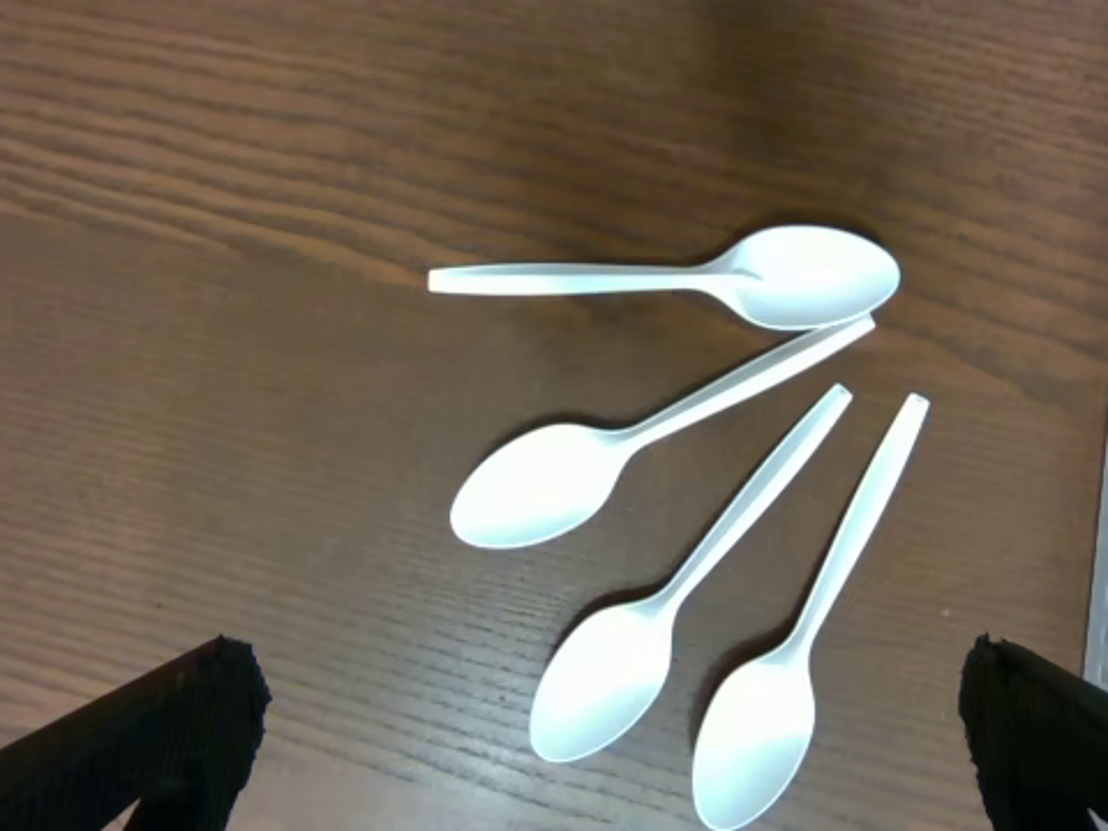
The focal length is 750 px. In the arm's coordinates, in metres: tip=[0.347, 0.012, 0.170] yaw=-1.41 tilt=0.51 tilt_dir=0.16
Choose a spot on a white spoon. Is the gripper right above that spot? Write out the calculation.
White spoon: pixel (806, 275)
Spot straight below the gripper: (601, 537)
Gap right in the picture ~ 0.074 m
Gap up in the picture ~ 0.094 m
Picture right, in the arm's axes = (cos(yaw), sin(yaw)) = (cos(-1.41), sin(-1.41)) = (0.160, -0.987)
Picture up, in the arm's axes = (-sin(yaw), cos(yaw)) = (0.987, 0.160)
Move = gap right * picture right + gap up * picture up = 0.074 * (0.160, -0.987) + 0.094 * (0.987, 0.160) = (0.105, -0.058) m
Target = tip + move = (0.347, 0.012) + (0.105, -0.058) = (0.452, -0.046) m
Length of the move = sqrt(0.105**2 + (-0.058)**2) = 0.120 m
Lined up (within 0.02 m)? 0.120 >= 0.02, so no
